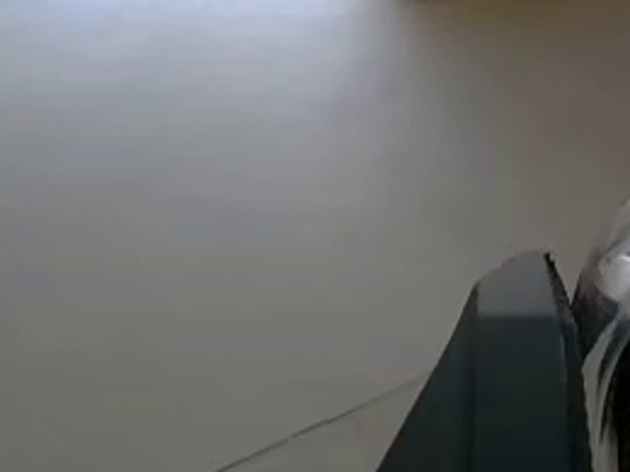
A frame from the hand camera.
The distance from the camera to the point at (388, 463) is 7.1 centimeters.
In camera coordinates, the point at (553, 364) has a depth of 7.3 centimeters.
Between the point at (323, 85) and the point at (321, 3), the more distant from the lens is the point at (321, 3).
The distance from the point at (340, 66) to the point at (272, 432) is 15.6 centimeters.
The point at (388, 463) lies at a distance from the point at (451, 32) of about 24.5 centimeters.
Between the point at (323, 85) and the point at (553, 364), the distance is 22.2 centimeters.
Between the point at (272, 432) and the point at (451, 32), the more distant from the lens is the point at (451, 32).
